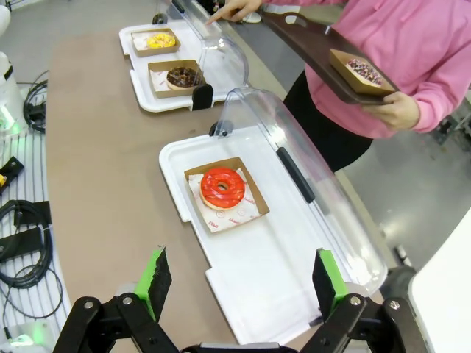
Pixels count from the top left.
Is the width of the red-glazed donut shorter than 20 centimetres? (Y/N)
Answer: Y.
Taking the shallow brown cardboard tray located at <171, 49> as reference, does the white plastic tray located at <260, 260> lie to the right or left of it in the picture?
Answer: Right.
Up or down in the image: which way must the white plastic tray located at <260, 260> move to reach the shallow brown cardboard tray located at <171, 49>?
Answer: Up.
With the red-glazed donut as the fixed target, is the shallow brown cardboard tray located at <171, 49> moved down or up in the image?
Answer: Down.
